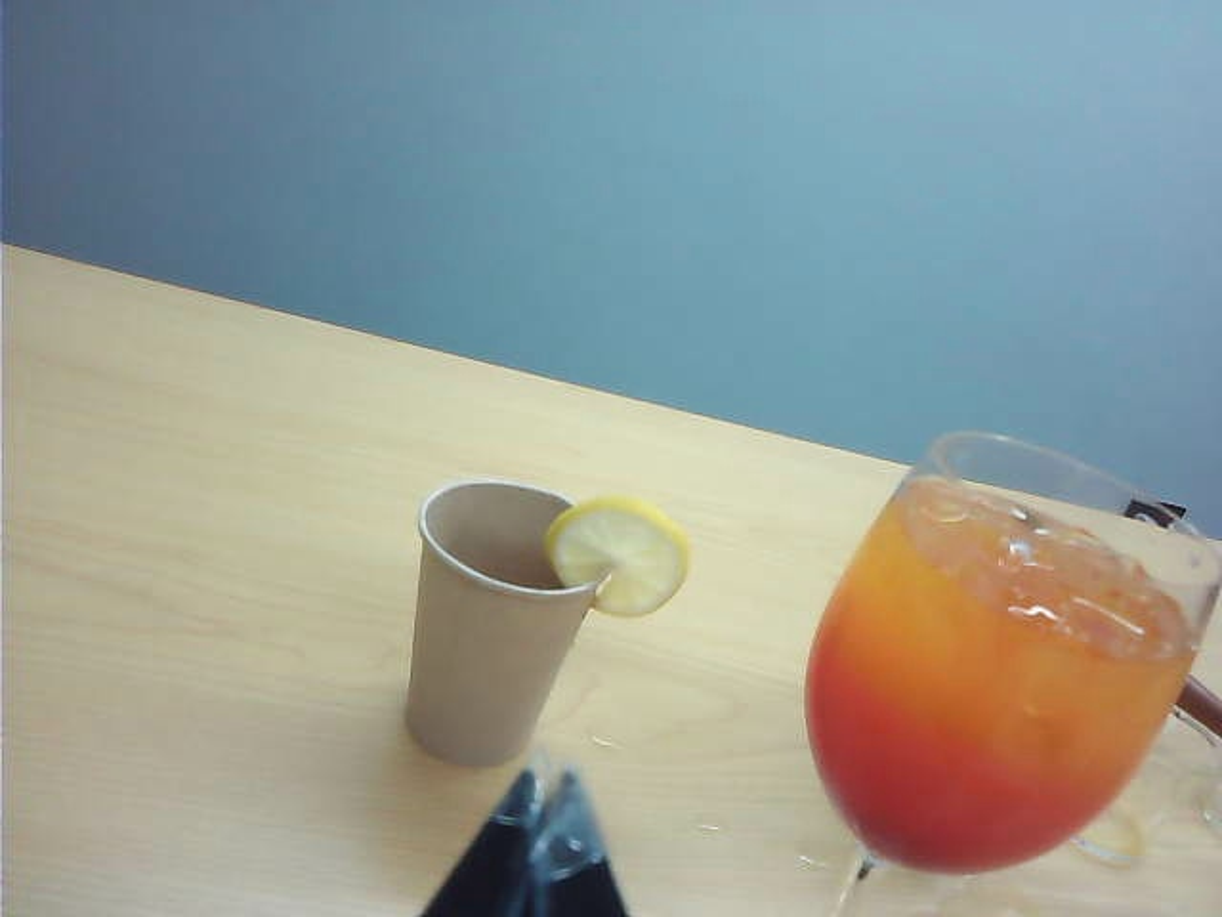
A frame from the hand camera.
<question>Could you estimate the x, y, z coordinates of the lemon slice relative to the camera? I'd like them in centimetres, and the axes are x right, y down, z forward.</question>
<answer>(-0.2, 3.0, 31.3)</answer>
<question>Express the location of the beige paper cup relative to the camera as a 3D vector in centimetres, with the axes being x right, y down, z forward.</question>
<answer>(-4.4, 5.6, 29.9)</answer>
